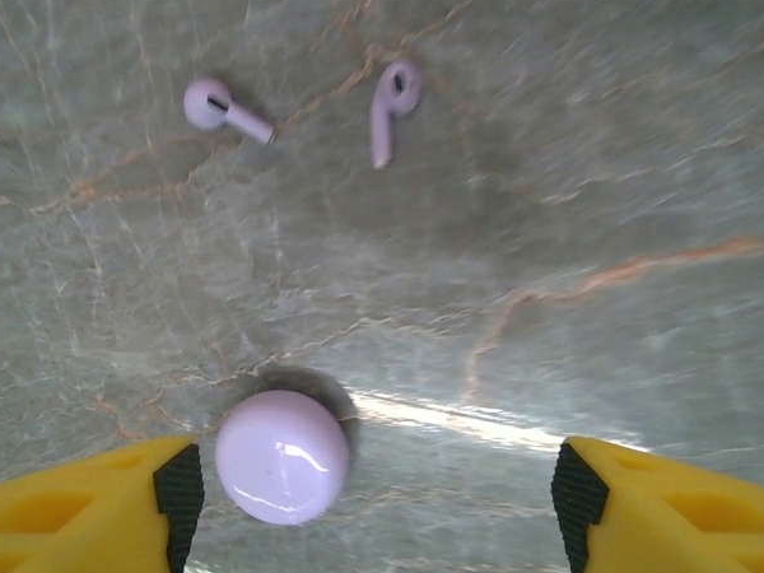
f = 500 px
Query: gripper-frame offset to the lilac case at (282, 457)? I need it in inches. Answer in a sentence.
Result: Move the gripper 1.3 inches left, 2.4 inches down and 2.3 inches forward.
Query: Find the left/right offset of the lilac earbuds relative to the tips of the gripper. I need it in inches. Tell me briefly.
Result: Roughly 0.2 inches right.
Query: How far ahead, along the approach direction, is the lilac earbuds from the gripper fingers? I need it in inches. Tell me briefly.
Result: Around 3.9 inches forward.
